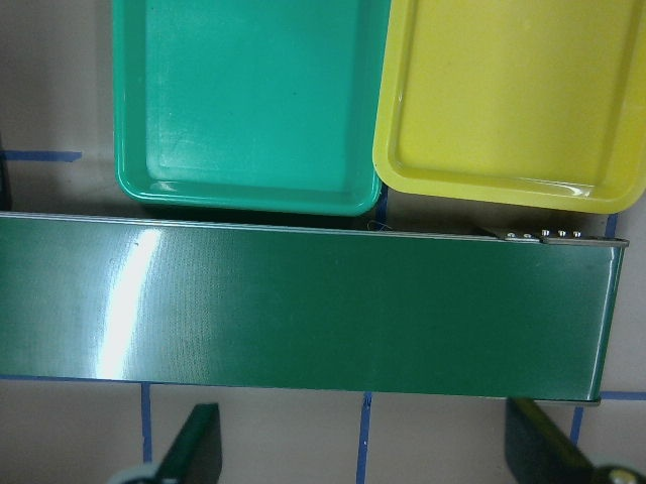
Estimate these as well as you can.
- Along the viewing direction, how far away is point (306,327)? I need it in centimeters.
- About 42.4 cm.
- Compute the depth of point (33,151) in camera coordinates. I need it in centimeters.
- The depth is 46.1 cm.
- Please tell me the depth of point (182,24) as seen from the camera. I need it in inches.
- About 17.2 in from the camera.
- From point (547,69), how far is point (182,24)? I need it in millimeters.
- Close to 347 mm.
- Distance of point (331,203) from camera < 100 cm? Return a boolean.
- true
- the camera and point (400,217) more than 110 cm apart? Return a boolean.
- false
